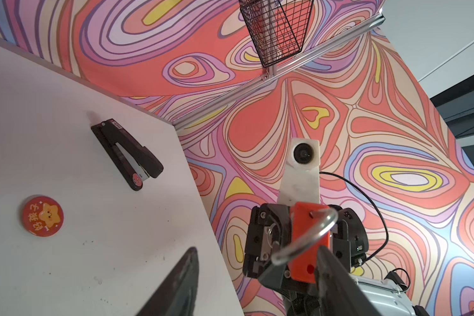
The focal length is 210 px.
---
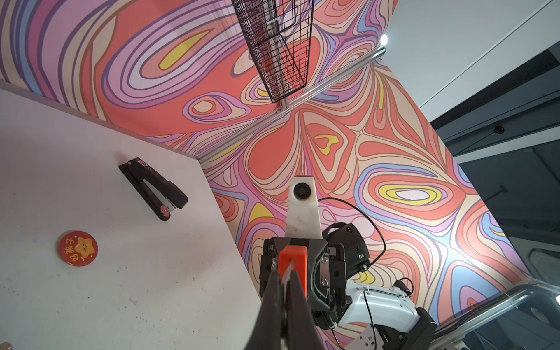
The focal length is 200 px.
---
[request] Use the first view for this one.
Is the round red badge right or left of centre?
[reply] left
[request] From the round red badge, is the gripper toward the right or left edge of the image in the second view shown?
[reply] right
